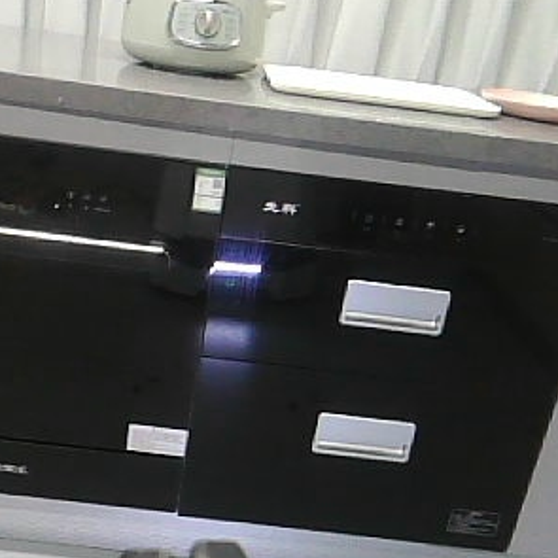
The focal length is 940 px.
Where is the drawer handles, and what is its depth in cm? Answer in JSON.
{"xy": [392, 307], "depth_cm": 147.7}
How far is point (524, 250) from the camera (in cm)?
143.6
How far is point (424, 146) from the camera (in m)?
1.356
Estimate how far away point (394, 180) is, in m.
1.390
